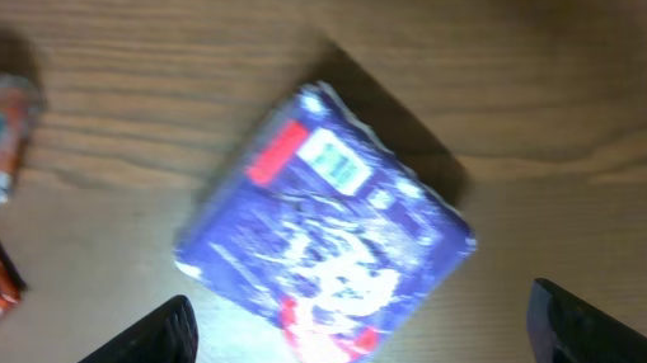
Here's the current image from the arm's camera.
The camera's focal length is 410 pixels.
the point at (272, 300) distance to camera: 22.3 cm
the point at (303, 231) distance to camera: 21.7 cm
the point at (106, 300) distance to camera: 28.6 cm
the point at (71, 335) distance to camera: 29.1 cm
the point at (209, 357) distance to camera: 29.3 cm
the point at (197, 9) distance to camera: 25.4 cm
